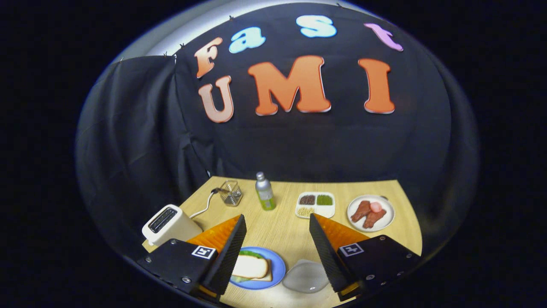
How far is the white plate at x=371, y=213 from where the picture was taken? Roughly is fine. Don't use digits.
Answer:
Three hundred eighty-one millimetres
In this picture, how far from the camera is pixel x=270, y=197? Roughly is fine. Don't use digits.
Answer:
Five hundred twenty millimetres
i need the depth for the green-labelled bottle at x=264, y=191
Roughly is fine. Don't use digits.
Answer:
Five hundred five millimetres
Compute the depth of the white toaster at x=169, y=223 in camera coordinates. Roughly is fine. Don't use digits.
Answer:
Two hundred ninety-nine millimetres
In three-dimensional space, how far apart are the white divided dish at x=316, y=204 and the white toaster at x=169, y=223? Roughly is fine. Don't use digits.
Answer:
Five hundred forty-six millimetres
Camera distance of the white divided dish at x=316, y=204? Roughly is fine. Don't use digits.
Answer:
Five hundred sixteen millimetres
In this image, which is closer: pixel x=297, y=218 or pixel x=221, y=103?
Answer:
Pixel x=297, y=218
